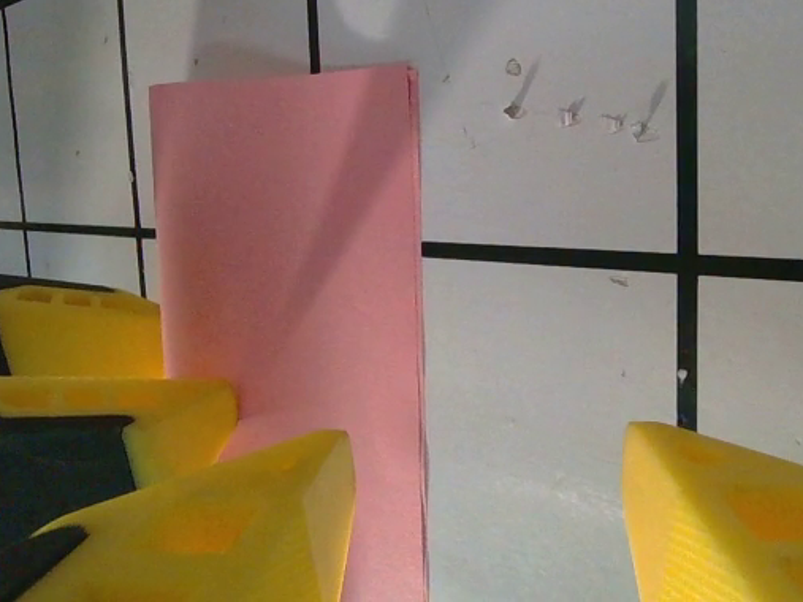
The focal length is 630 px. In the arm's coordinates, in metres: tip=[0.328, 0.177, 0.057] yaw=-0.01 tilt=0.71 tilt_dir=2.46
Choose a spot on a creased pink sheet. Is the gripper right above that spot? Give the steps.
Creased pink sheet: at (285, 178)
Spot straight below the gripper: (607, 381)
Gap right in the picture: about -0.095 m
Gap up in the picture: about 0.046 m
Picture right, in the arm's axes = (cos(yaw), sin(yaw)) = (cos(-0.01), sin(-0.01)) = (1.000, -0.010)
Picture up, in the arm's axes = (-sin(yaw), cos(yaw)) = (0.010, 1.000)
Move = gap right * picture right + gap up * picture up = -0.095 * (1.000, -0.010) + 0.046 * (0.010, 1.000) = (-0.095, 0.047) m
Target = tip + move = (0.328, 0.177) + (-0.095, 0.047) = (0.233, 0.224) m
Length of the move = sqrt((-0.095)^2 + 0.047^2) = 0.106 m
Lined up (within 0.02 m)? 0.106 >= 0.02, so no
